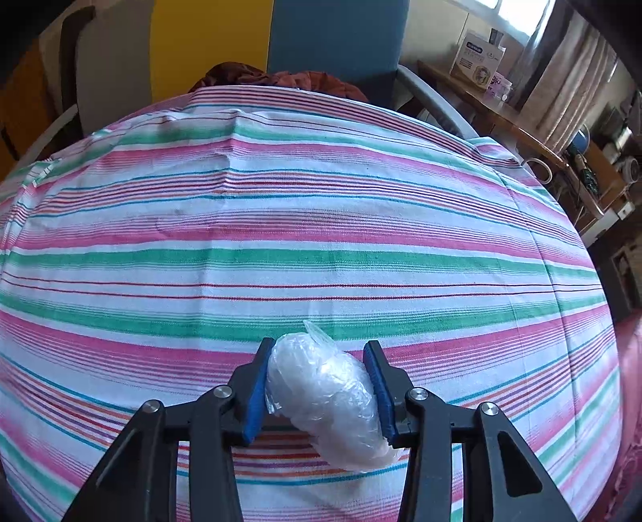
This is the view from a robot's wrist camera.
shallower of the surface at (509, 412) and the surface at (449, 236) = The surface at (509, 412).
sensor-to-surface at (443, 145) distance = 26.2 cm.
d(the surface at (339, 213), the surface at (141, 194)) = 16.3 cm.
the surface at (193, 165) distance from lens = 17.2 cm.
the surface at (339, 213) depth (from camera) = 16.8 cm.
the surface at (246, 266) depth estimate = 14.1 cm.
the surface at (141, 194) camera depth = 15.5 cm.
